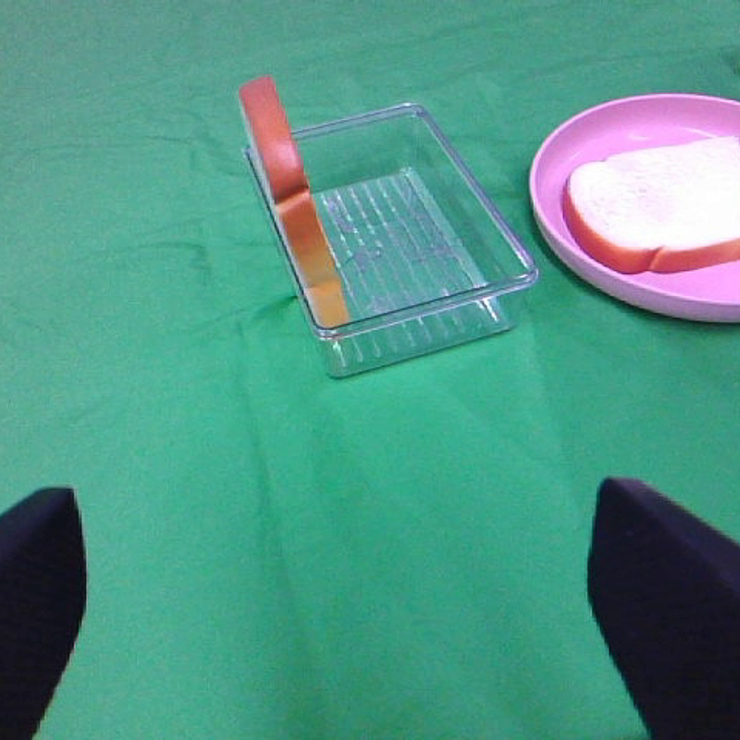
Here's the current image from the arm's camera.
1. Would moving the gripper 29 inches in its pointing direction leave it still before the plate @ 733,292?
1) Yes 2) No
2)
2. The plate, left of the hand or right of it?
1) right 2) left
1)
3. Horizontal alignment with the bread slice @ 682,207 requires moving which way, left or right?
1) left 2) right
2)
